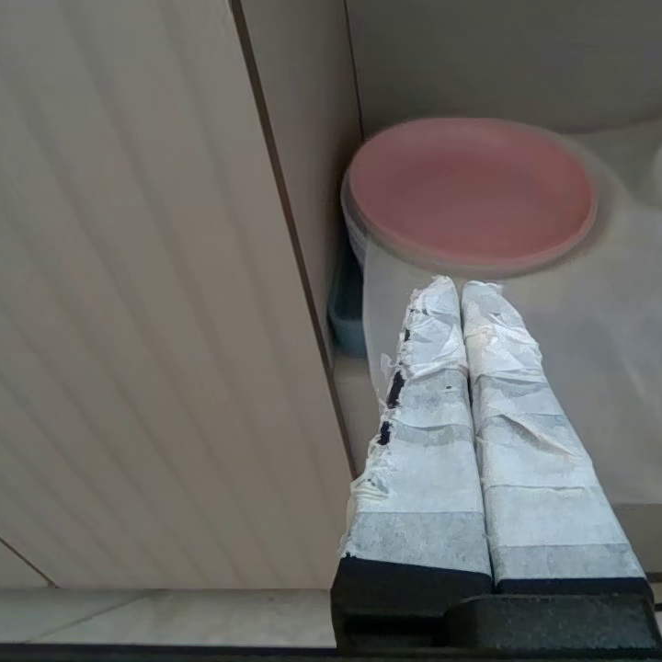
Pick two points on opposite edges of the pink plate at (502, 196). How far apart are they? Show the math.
Physical span ≈ 19.4 cm
Opposite edges: (349, 178), (595, 207)
Span in pixels = √((595 - 349)² + (207 - 178)²) = 248 px
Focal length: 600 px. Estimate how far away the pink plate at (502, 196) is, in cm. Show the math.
Depth = focal length × physical span / span in pixels = 600 × 19.4 / 248 = 46.9 cm
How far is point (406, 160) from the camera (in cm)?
50.5
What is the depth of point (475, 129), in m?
0.527
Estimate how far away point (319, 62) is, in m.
0.442
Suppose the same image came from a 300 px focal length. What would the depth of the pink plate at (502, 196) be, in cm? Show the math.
Depth = focal length × physical span / span in pixels = 300 × 19.4 / 248 = 23.5 cm
